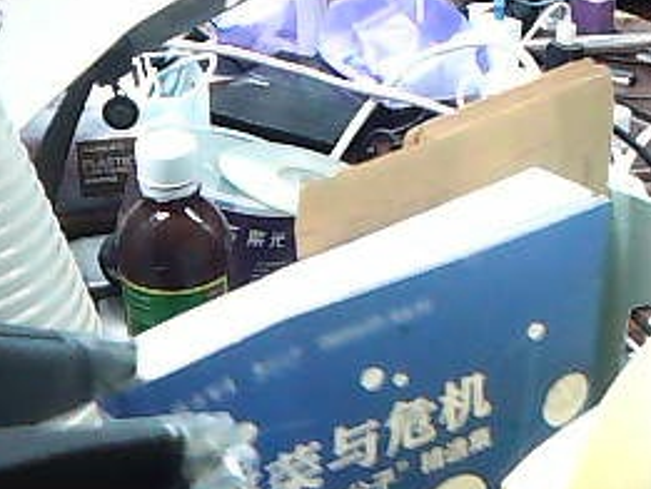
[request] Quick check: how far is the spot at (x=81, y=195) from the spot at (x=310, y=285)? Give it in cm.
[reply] 50.0 centimetres
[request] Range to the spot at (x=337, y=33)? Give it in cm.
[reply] 99.6 centimetres
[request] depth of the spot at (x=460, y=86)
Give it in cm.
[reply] 90.5 centimetres
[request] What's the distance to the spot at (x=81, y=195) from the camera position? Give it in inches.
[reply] 30.9 inches
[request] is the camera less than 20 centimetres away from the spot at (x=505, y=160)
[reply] No
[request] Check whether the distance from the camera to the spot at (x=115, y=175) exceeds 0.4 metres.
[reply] Yes
